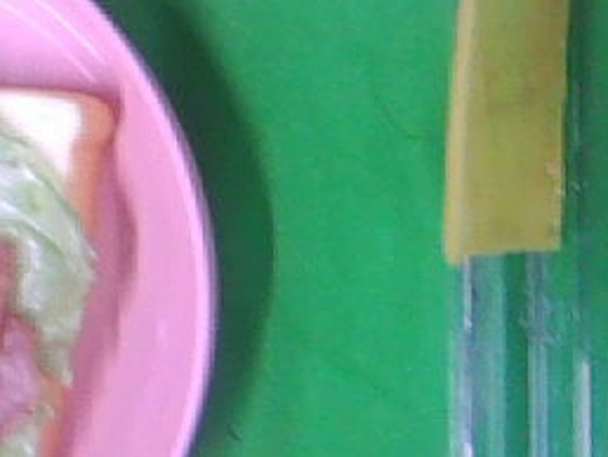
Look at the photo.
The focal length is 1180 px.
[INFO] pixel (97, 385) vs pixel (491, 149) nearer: pixel (491, 149)
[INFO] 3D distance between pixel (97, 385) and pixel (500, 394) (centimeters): 11.0
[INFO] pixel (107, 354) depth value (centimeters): 32.7
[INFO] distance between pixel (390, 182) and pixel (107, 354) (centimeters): 9.1
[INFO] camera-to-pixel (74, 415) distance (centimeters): 32.6
